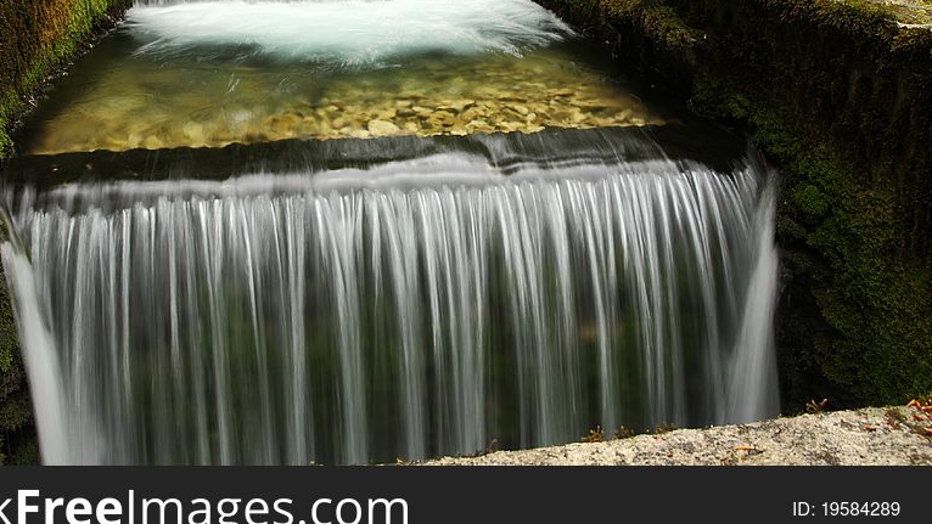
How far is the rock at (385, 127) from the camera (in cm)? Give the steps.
Edge pixels: (367, 128), (398, 128)
Actual size ≈ 21.7 cm
Apparent size = 398 - 367 = 31 px
Focal length ≈ 830 px
Distance from the camera = focal length · actual size / apparent size = 830 · 21.7 / 31 = 581.0 cm
